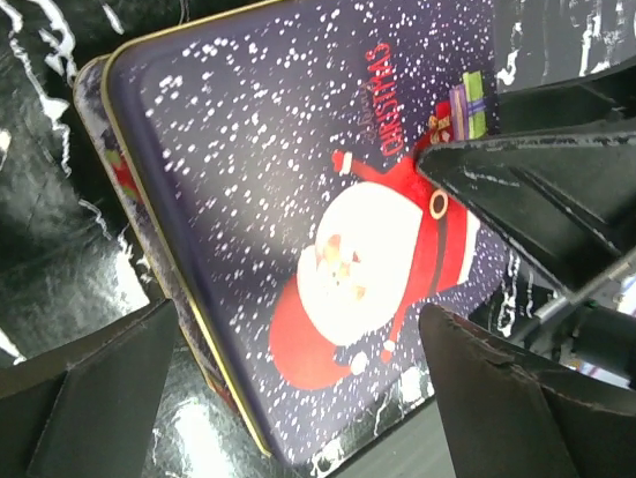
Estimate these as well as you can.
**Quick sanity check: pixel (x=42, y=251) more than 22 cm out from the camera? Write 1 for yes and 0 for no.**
0

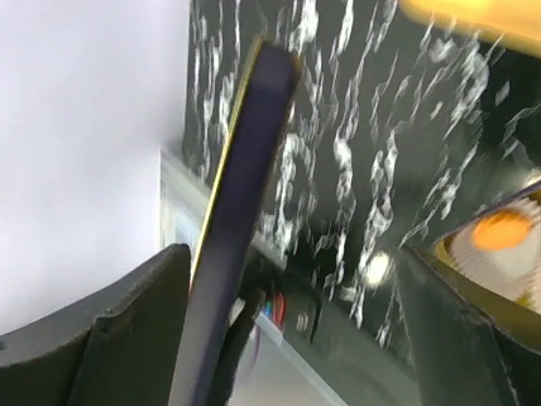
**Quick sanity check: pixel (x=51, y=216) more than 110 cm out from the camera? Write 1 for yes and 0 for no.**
0

